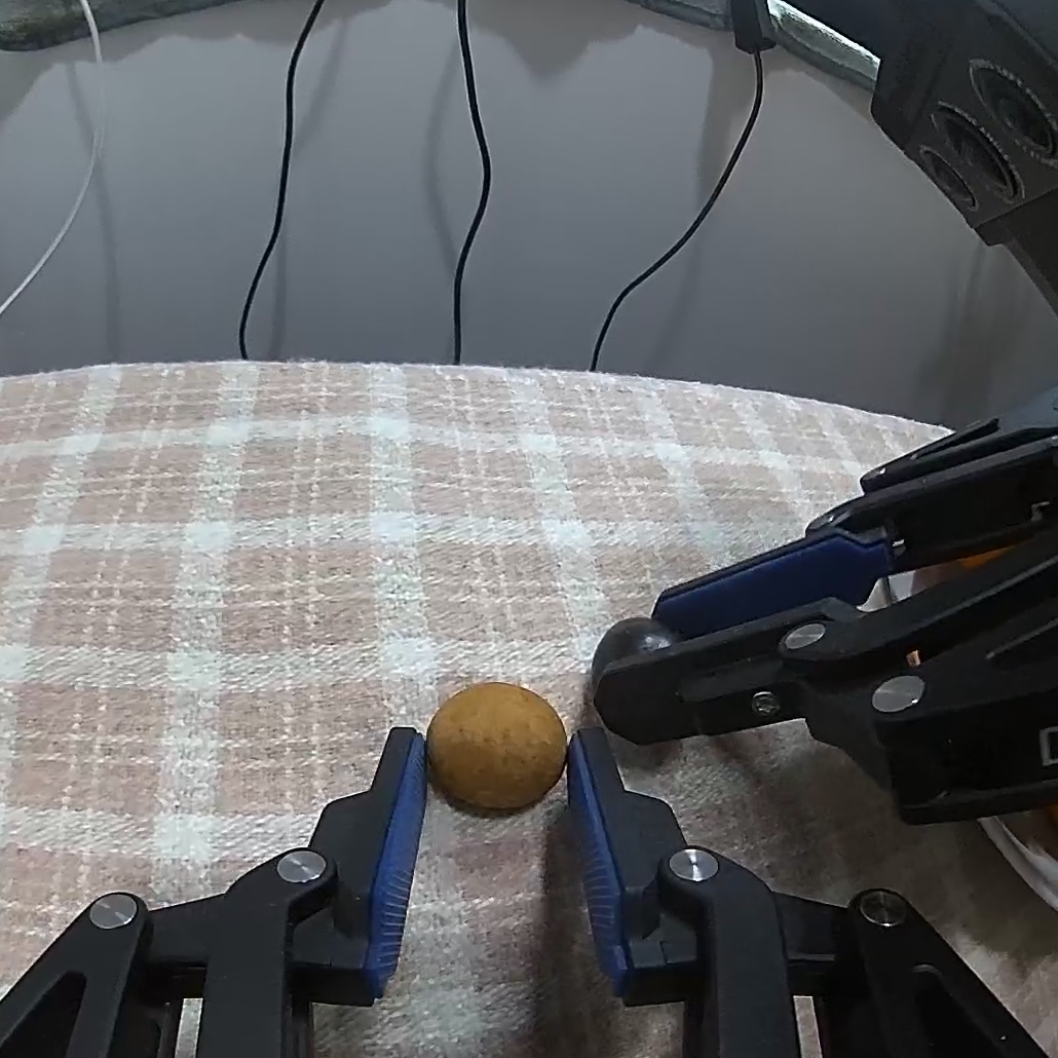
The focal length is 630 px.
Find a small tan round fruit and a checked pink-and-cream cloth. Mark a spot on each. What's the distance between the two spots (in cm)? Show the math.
Small tan round fruit: pixel (495, 738), depth ≈ 11.2 cm
Checked pink-and-cream cloth: pixel (38, 645), depth ≈ 11.9 cm
Offset in the image plane ≈ 10.7 cm
Depth offset = 11.9 − 11.2 = 0.7 cm
Straight-line distance = √(offset in the image plane² + depth offset²) = √(10.7² + 0.7²) = 10.7 cm
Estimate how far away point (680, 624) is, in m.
0.15
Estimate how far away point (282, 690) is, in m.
0.13
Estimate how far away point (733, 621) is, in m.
0.14
